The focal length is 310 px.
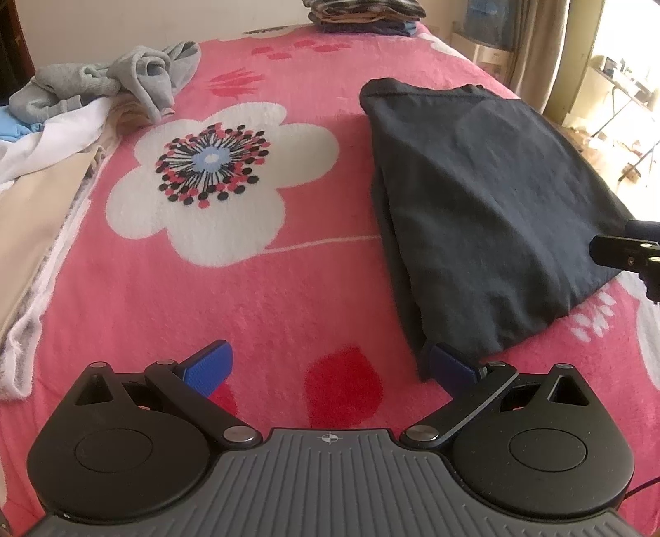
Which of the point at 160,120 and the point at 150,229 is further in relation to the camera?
the point at 160,120

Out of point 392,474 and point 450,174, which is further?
point 450,174

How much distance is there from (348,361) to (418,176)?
133mm

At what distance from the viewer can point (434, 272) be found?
0.17 metres

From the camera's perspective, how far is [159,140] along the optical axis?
0.30 m

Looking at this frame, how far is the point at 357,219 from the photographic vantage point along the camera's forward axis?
233 mm

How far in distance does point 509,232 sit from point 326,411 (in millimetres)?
162

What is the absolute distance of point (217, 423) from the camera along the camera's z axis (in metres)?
0.07

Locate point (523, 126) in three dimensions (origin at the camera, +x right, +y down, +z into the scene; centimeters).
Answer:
(20.1, -15.3, 25.2)

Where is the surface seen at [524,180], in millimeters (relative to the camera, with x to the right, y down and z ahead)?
(166, -80, 222)

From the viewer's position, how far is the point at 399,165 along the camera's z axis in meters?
0.21

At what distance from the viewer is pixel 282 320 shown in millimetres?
193

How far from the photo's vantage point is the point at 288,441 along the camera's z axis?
6.0cm

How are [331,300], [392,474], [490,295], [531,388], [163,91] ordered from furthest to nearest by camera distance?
[163,91], [331,300], [490,295], [531,388], [392,474]

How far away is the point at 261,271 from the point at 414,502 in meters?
0.18

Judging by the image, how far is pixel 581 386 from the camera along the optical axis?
0.07m

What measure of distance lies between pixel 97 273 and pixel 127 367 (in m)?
0.09

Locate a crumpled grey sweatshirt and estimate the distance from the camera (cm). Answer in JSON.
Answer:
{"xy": [124, 79], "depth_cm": 24.5}

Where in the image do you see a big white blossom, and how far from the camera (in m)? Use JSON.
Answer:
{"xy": [215, 182], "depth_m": 0.261}
